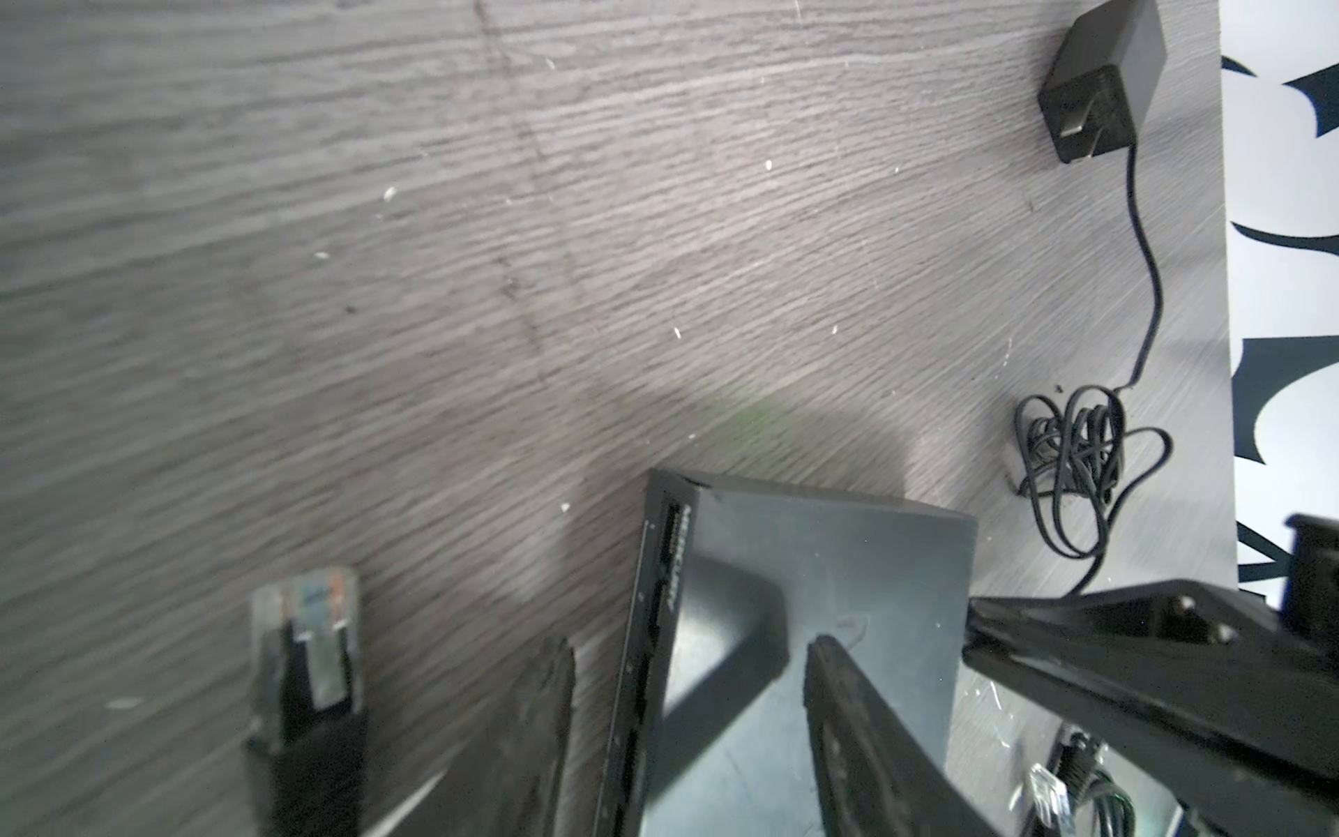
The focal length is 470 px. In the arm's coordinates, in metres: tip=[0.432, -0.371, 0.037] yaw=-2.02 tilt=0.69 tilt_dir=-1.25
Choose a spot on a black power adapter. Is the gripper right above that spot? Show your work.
Black power adapter: pixel (1100, 78)
Going straight down, the gripper lands at: (681, 670)
Error right in the picture ≈ 0.181 m
Error up in the picture ≈ 0.166 m
Picture right, in the arm's axes = (cos(yaw), sin(yaw)) = (cos(-2.02), sin(-2.02)) = (-0.434, -0.901)
Picture up, in the arm's axes = (-sin(yaw), cos(yaw)) = (0.901, -0.434)
Move = error right × picture right + error up × picture up = 0.181 × (-0.434, -0.901) + 0.166 × (0.901, -0.434) = (0.071, -0.235) m
Target = tip + move = (0.432, -0.371) + (0.071, -0.235) = (0.503, -0.606) m
Distance to move = √(0.071² + (-0.235)²) = 0.245 m
Lined up (within 0.02 m)? 0.245 ≥ 0.02, so no
